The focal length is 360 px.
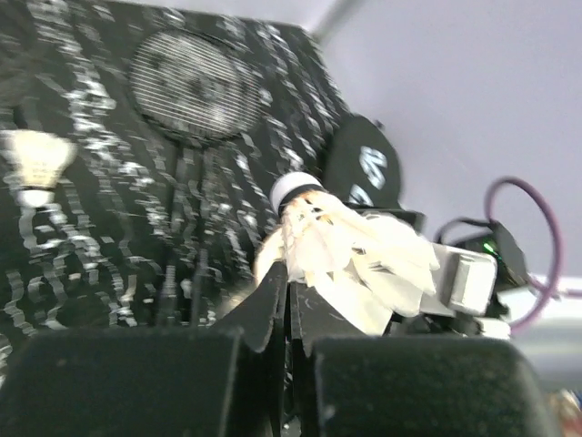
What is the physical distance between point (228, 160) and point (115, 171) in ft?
0.62

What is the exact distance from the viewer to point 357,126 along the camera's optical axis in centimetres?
84.4

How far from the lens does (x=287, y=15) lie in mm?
865

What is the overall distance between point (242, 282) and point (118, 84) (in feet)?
1.20

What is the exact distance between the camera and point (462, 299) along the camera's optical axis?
254 mm

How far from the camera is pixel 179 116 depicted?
59.0cm

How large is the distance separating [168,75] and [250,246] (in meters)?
0.33

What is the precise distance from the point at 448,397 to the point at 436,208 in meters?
0.94

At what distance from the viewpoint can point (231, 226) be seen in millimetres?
573

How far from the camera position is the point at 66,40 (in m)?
0.53

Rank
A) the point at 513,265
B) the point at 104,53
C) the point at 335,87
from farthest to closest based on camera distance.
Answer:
the point at 335,87 > the point at 104,53 > the point at 513,265

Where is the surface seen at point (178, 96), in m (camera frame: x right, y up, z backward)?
(-0.194, 0.213, -0.603)

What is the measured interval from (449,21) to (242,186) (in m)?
0.58

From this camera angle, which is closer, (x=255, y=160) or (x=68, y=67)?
(x=68, y=67)

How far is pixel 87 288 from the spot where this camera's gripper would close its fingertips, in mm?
374

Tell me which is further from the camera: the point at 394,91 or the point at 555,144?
the point at 394,91

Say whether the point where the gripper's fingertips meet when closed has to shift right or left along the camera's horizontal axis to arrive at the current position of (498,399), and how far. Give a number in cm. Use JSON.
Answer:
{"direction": "right", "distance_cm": 1.9}

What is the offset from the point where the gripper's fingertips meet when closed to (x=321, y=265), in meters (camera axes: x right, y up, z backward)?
(0.013, 0.002, 0.011)

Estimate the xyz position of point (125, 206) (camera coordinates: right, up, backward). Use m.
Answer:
(-0.231, 0.022, -0.487)

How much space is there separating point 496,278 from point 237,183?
0.42 m

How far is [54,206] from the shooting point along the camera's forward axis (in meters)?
0.44

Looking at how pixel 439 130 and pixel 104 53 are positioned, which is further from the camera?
pixel 439 130

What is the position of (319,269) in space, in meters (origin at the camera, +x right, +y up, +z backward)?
(0.011, -0.019, -0.137)

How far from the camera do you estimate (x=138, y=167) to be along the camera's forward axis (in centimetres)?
52.0

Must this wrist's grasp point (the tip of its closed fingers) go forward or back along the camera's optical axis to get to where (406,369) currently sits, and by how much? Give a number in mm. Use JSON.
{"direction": "back", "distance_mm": 118}

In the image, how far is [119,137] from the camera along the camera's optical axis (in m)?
0.52

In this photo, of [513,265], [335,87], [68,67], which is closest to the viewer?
[513,265]
